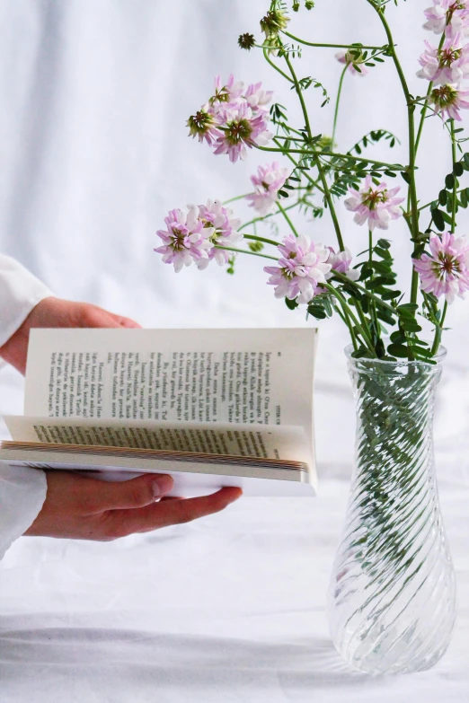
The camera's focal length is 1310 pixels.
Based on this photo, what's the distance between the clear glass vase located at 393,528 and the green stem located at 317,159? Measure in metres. ~0.250 m
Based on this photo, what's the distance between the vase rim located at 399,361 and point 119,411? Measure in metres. ~0.216 m
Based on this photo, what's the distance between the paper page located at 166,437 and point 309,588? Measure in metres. ~0.220 m
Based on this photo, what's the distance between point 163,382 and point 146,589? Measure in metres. ~0.206 m
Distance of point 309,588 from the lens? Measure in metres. ~1.057 m
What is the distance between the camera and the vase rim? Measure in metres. ~0.837 m
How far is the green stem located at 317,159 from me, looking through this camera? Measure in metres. ~0.807 m
